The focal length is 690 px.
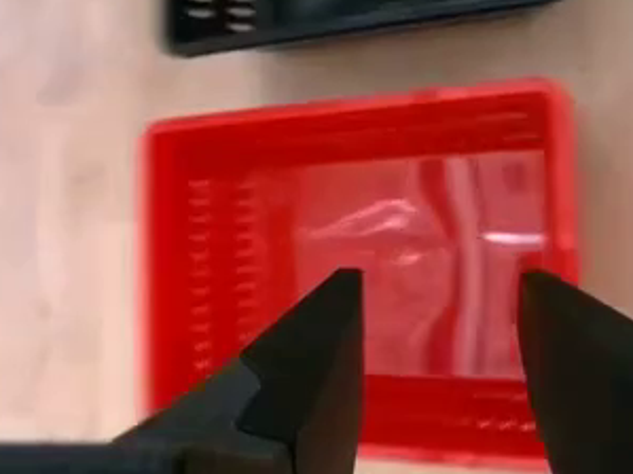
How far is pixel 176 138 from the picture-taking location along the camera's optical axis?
0.824ft

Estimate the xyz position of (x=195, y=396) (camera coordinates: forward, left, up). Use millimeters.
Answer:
(69, 12, -15)

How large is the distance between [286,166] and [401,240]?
0.184ft

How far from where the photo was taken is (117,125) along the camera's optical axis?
350 millimetres

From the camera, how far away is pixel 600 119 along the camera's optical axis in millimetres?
246

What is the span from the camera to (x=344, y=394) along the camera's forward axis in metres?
0.08

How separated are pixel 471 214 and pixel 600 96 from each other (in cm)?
6.6

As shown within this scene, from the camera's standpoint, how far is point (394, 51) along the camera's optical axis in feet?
0.93

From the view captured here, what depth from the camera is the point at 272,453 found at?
0.186 ft

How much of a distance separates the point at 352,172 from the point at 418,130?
0.165 feet

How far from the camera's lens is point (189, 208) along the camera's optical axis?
0.27 metres

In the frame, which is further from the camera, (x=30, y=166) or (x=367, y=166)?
(x=30, y=166)

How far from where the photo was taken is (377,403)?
255 millimetres

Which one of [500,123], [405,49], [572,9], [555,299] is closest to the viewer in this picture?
[555,299]

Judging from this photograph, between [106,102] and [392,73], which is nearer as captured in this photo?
[392,73]

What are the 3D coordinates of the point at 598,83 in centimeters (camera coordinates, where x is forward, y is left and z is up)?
(24.7, -10.6, 5.8)

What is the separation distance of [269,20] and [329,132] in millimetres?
91

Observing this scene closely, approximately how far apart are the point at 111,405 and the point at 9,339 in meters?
0.07

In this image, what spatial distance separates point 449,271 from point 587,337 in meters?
0.19

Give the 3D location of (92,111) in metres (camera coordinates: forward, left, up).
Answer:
(0.358, 0.114, 0.065)

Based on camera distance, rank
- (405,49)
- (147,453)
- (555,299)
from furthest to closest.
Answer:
(405,49), (555,299), (147,453)

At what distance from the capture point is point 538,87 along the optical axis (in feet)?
0.62
